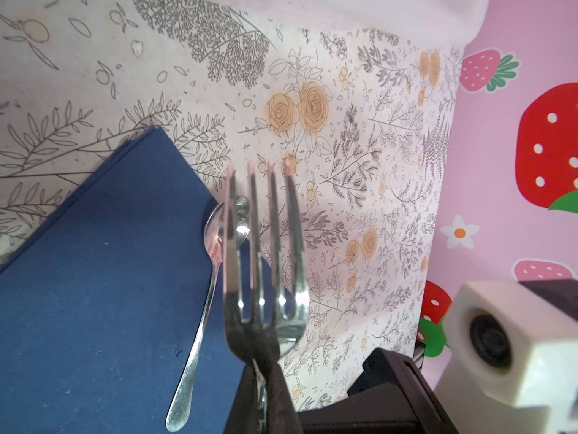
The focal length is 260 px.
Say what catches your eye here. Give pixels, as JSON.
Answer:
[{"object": "fork", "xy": [264, 338]}]

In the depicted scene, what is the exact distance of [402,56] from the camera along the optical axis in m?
0.34

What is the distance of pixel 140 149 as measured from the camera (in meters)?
0.14

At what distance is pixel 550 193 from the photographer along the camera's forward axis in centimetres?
46.3

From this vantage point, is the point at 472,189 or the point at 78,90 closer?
the point at 78,90

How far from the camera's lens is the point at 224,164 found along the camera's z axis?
17.7cm

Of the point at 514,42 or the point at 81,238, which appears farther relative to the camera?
the point at 514,42

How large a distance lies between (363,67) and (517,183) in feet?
1.28

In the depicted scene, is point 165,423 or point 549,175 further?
point 549,175

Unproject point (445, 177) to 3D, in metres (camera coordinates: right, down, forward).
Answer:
(0.316, -0.072, 0.563)

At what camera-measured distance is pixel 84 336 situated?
12.4 centimetres

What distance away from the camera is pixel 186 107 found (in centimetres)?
15.4

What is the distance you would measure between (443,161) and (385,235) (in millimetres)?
225

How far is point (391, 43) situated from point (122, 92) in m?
0.30

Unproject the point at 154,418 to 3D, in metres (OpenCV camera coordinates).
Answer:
(-0.092, 0.128, 0.157)

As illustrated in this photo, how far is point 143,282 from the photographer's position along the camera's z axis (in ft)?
0.47

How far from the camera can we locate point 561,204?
455 millimetres

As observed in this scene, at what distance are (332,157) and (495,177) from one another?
1.347 ft
